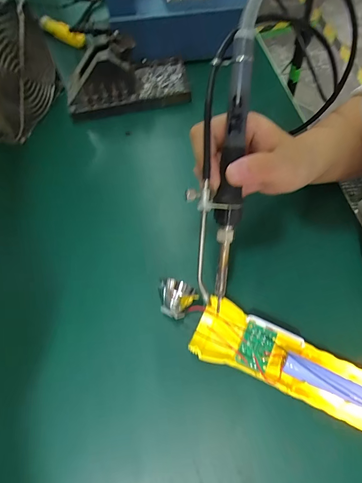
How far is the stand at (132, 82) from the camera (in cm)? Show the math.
Opposite edges: (67, 92), (186, 72)
Real span ≈ 15.6 cm
Span in pixels = √((186 - 67)² + (92 - 72)²) = 121 px
Focal length ≈ 320 px
Distance from the camera = focal length × real span / span in pixels = 320 × 15.6 / 121 = 41.3 cm
